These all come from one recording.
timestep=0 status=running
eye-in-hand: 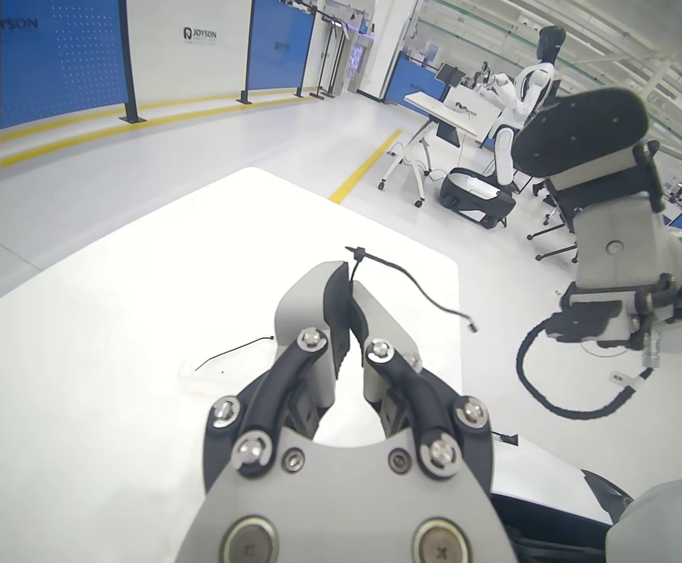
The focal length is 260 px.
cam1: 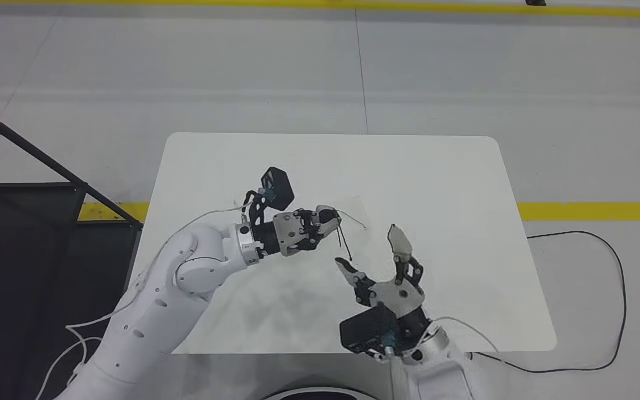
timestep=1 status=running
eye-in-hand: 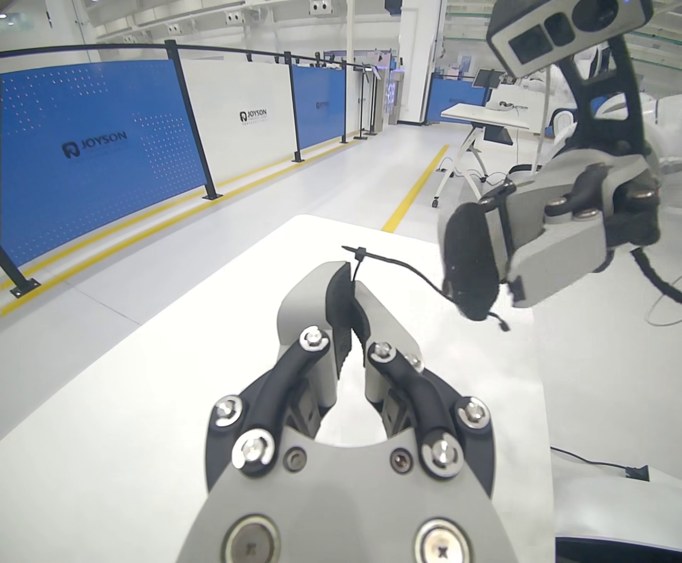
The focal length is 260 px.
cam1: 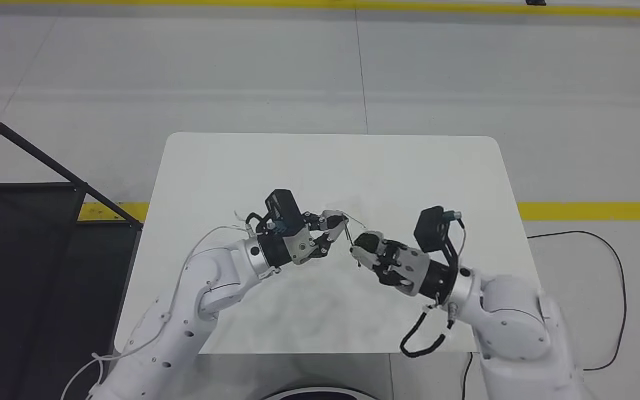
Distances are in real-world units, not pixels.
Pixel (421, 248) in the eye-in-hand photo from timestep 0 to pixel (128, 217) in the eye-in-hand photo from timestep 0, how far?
About 4.9 ft
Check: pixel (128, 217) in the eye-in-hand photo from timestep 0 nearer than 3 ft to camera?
No
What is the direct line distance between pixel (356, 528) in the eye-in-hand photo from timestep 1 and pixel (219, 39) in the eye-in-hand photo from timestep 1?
About 21.5 ft
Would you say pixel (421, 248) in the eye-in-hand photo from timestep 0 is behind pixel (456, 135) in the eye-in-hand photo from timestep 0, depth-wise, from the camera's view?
No
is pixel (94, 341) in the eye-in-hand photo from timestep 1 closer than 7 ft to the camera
Yes
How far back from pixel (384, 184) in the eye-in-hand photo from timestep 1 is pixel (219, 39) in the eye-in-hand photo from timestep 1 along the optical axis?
About 4.9 ft
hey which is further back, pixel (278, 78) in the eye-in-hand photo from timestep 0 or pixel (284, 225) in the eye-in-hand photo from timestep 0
Pixel (278, 78) in the eye-in-hand photo from timestep 0
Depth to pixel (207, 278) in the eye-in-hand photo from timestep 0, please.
About 1.3 ft
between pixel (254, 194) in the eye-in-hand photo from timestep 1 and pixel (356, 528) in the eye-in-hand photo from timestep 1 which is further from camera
Pixel (254, 194) in the eye-in-hand photo from timestep 1
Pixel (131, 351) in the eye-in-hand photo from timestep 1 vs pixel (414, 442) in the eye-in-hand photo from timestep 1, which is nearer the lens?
Pixel (414, 442) in the eye-in-hand photo from timestep 1
